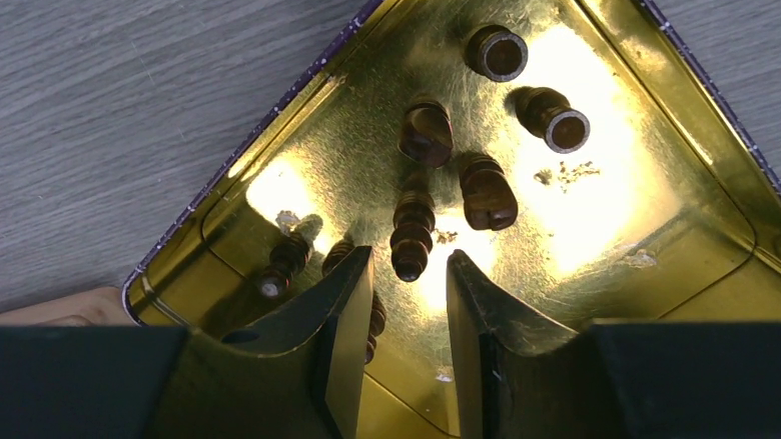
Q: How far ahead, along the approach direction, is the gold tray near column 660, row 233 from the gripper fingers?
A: 0.020 metres
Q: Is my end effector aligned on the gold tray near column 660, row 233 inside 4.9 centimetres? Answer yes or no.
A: no
